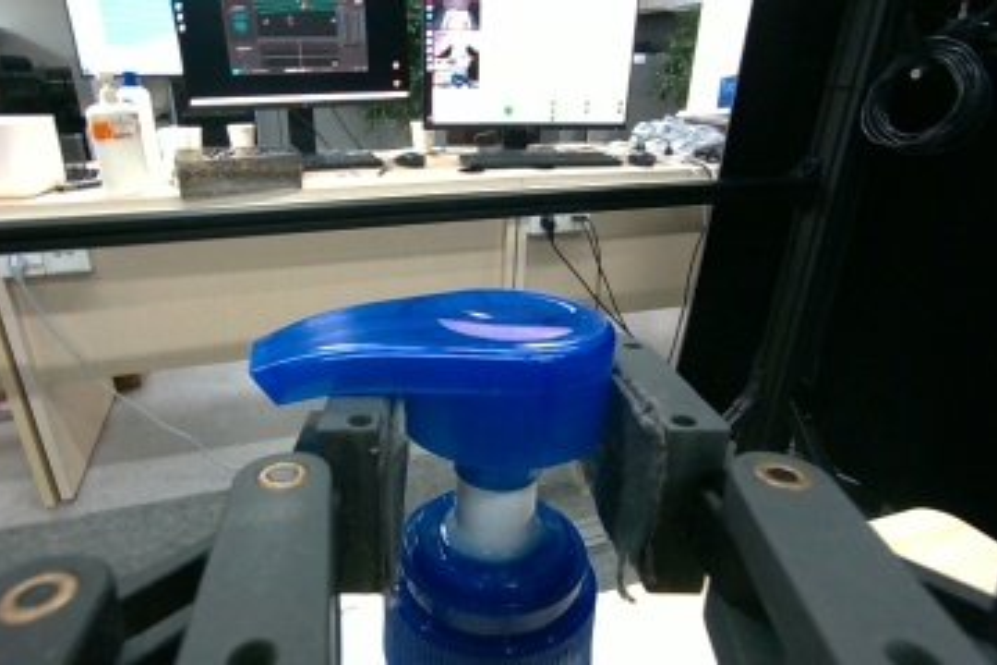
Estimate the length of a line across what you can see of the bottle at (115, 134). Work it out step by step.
Physical size ≈ 8.8 cm
Edges: (93, 139), (139, 130)
Apparent size = sqrt((139 - 93)^2 + (139 - 130)^2) = 47 px
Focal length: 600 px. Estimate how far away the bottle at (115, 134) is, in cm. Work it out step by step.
Distance from the camera = focal length * physical size / apparent size = 600 * 8.8 / 47 = 112.3 cm
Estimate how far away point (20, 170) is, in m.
1.193
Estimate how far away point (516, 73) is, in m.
1.633
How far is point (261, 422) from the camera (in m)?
1.828
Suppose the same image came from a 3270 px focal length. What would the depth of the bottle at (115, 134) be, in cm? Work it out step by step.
Distance from the camera = focal length * physical size / apparent size = 3270 * 8.8 / 47 = 612.3 cm
